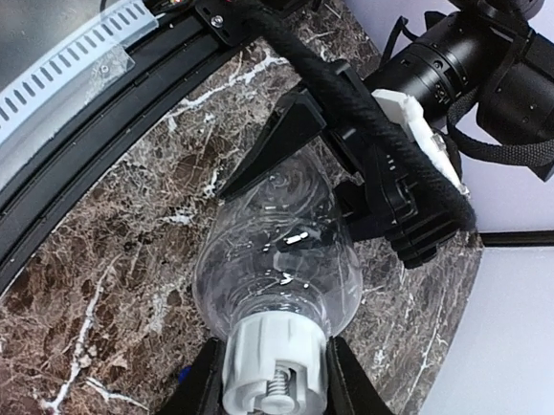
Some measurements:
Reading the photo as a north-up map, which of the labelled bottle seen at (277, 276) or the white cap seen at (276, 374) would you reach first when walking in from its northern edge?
The labelled bottle.
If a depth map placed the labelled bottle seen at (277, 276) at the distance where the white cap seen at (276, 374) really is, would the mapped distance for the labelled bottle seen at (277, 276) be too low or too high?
Too low.
